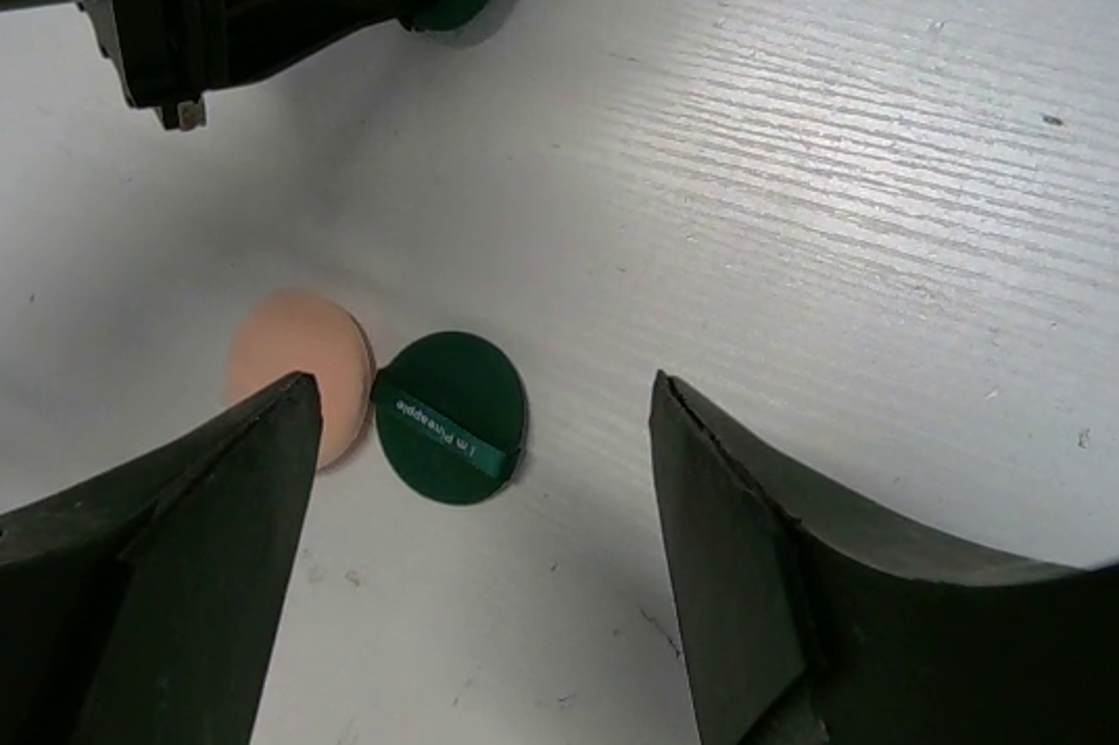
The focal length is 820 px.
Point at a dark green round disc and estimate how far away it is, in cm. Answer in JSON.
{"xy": [449, 399], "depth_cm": 24.9}
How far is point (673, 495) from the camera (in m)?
0.129
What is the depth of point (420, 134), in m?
0.262
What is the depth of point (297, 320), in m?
0.273
